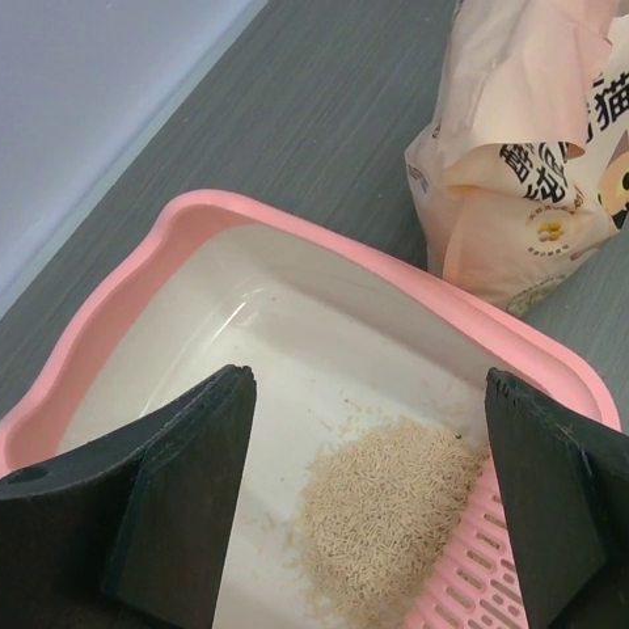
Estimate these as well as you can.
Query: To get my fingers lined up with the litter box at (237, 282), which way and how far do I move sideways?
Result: left by 12.3 cm
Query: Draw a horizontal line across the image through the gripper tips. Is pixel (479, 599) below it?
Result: yes
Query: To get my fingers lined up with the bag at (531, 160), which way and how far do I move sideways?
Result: right by 8.7 cm
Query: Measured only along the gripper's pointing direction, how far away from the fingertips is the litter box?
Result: 24.2 cm
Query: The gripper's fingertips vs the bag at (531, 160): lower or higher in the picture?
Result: lower
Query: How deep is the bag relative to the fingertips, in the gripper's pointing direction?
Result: 16.0 cm
